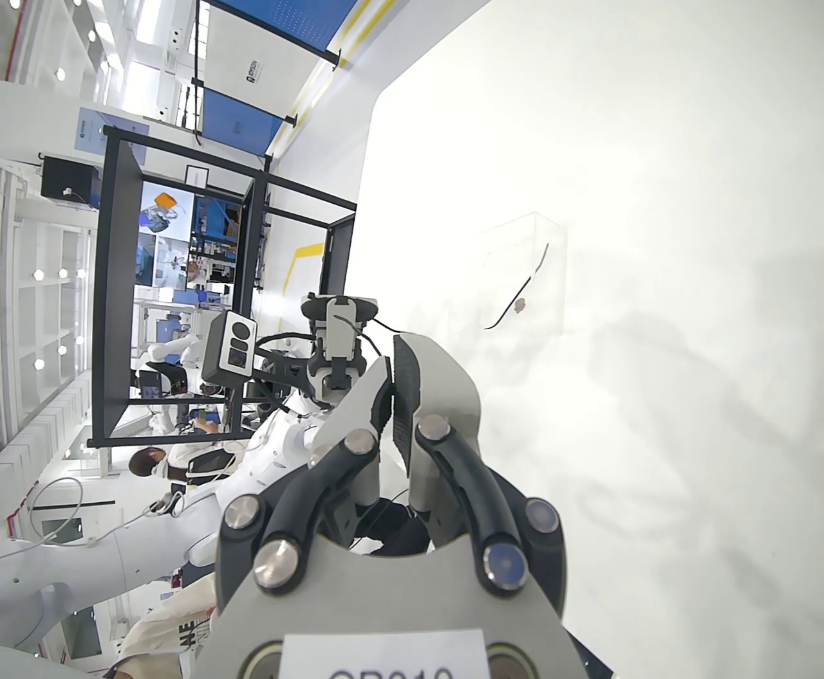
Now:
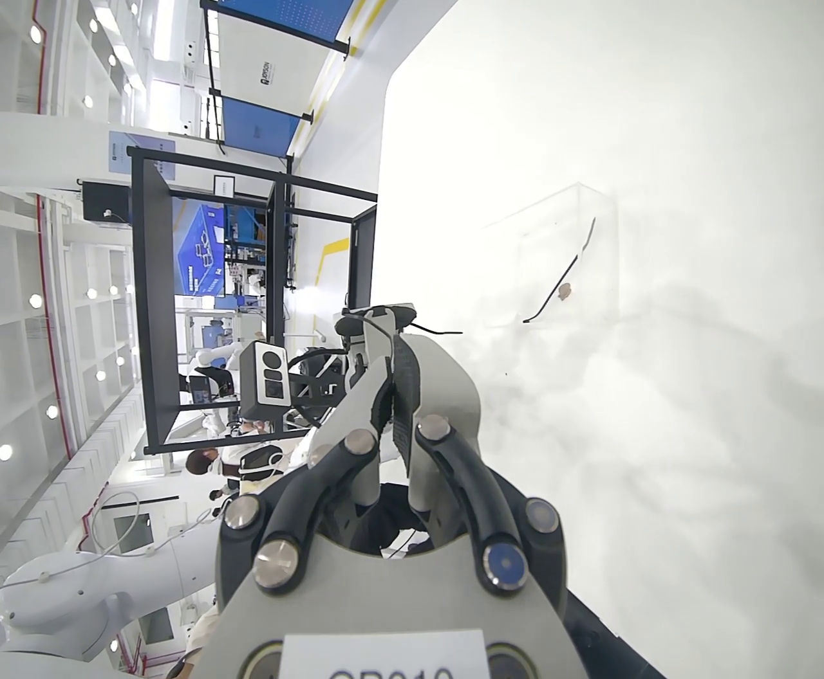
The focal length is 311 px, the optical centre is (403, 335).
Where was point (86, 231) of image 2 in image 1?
[41, 208]
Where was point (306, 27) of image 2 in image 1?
[298, 33]
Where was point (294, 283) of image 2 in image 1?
[261, 284]
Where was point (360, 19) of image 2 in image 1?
[353, 33]
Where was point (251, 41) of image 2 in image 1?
[241, 37]
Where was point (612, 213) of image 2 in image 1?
[562, 241]
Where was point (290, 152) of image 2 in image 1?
[269, 151]
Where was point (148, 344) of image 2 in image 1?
[102, 332]
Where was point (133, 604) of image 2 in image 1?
[72, 596]
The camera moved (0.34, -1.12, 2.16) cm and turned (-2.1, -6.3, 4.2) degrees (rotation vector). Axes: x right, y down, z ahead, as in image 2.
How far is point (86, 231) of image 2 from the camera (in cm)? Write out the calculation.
In image 1: (41, 208)
Lens distortion: too large to triangulate
Estimated depth ≈ 292.5 cm
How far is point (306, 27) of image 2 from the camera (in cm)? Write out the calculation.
In image 1: (298, 33)
Lens distortion: too large to triangulate
Estimated depth ≈ 195.3 cm
